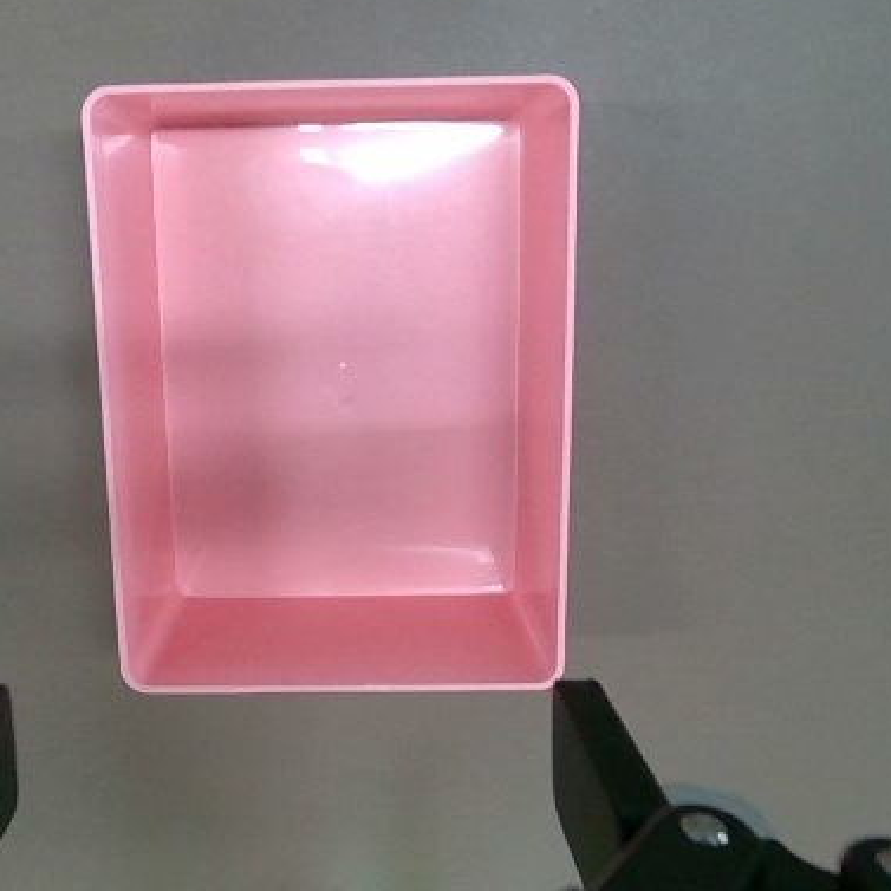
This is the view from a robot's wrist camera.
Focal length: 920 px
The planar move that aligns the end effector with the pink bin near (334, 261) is 9 millimeters to the right and 77 millimeters up.
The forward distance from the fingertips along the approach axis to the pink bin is 400 millimeters.
